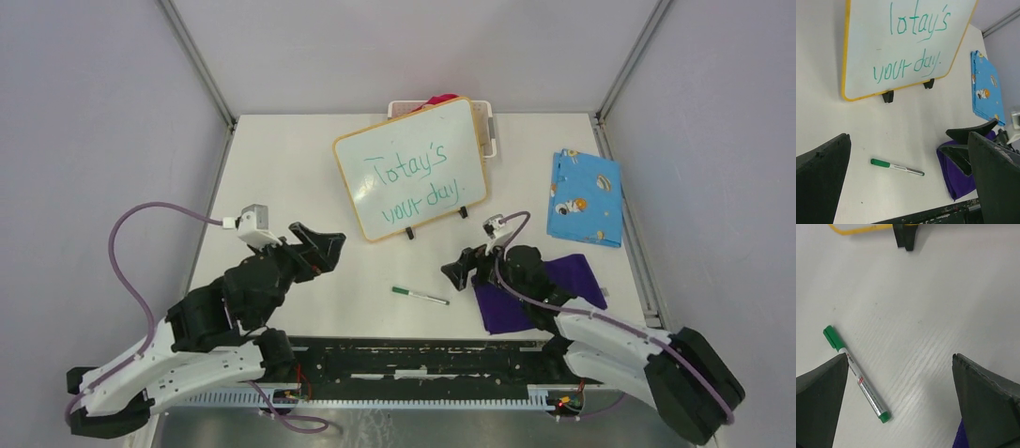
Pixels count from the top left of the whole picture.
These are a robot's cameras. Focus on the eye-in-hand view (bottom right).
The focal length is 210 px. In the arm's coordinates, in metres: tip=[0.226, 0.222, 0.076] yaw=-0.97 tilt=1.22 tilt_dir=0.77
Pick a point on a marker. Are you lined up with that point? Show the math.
Marker: at (855, 373)
Spot straight below the gripper: (926, 368)
Offset right in the picture ≈ -0.087 m
Offset up in the picture ≈ -0.002 m
Picture right, in the arm's axes = (cos(yaw), sin(yaw)) = (cos(-0.97), sin(-0.97)) = (0.565, -0.825)
Picture up, in the arm's axes = (-sin(yaw), cos(yaw)) = (0.825, 0.565)
Move = offset right · picture right + offset up · picture up = -0.087 · (0.565, -0.825) + (-0.002) · (0.825, 0.565) = (-0.051, 0.071) m
New position = tip + move = (0.226, 0.222) + (-0.051, 0.071) = (0.175, 0.293) m
Distance to move = √((-0.051)² + 0.071²) = 0.087 m
Lined up (within 0.02 m)? 0.087 ≥ 0.02, so no
